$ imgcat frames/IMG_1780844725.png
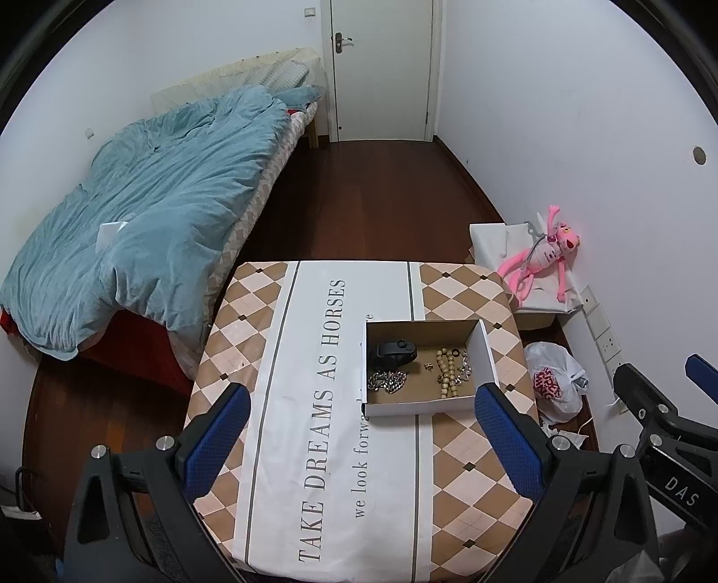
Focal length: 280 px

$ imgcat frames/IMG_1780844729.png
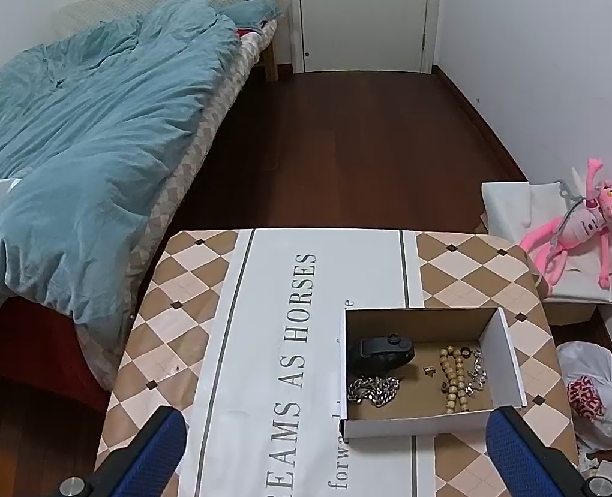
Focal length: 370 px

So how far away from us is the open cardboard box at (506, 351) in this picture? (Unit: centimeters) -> 33.3 centimeters
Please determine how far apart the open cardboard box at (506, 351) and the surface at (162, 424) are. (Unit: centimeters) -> 35.2 centimeters
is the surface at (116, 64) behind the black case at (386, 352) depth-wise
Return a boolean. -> true
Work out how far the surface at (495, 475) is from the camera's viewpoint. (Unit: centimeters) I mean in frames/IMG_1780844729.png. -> 29.5 centimeters
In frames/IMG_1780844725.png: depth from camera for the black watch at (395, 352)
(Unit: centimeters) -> 37.9 centimeters
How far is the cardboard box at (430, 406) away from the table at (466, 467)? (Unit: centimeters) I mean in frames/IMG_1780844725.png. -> 11.5 centimeters
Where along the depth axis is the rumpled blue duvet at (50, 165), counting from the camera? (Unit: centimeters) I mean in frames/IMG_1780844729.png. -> 49.7 centimeters
